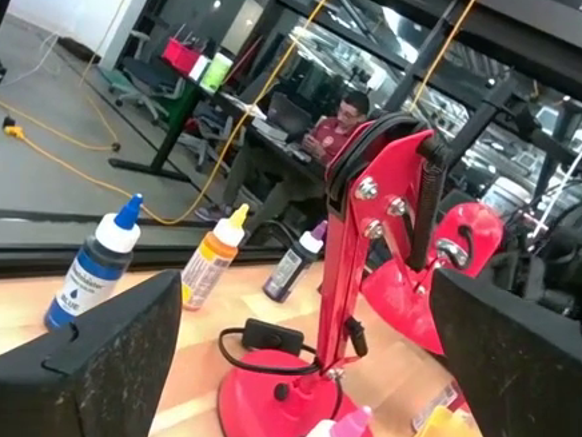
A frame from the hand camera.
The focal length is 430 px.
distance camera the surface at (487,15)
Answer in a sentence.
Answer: The distance between the lens and the surface at (487,15) is 7.4 ft.
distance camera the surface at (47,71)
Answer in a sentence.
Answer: The distance between the lens and the surface at (47,71) is 11.3 ft.
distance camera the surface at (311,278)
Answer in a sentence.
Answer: The distance between the lens and the surface at (311,278) is 2.4 ft.
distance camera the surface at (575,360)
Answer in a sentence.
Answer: The distance between the lens and the surface at (575,360) is 0.2 ft.
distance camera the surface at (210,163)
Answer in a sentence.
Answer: The distance between the lens and the surface at (210,163) is 11.0 ft.
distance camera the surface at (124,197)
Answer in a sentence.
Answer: The distance between the lens and the surface at (124,197) is 8.1 ft.
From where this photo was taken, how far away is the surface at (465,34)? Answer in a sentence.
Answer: From the lens, the surface at (465,34) is about 7.6 ft away.
